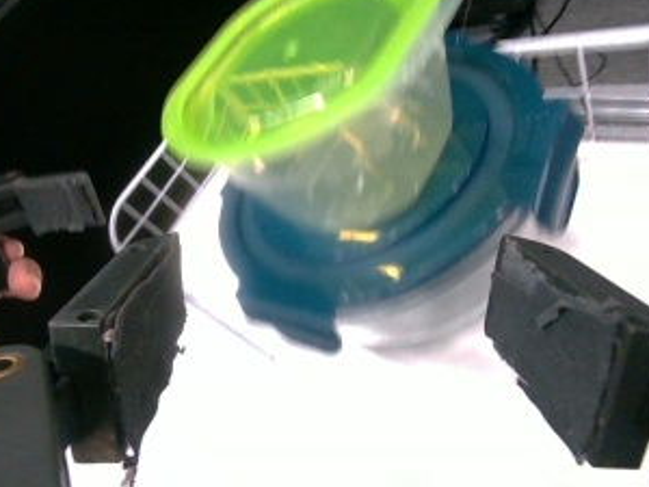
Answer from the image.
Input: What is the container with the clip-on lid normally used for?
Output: Storing food
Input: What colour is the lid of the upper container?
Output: Bright lime green
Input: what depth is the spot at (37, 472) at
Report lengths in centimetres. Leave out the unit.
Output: 4.6
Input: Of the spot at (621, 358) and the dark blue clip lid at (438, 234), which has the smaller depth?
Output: spot at (621, 358)
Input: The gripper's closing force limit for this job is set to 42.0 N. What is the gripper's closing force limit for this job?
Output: The closing force limit is 42.0 N.
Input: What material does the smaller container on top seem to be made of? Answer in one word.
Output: Plastic
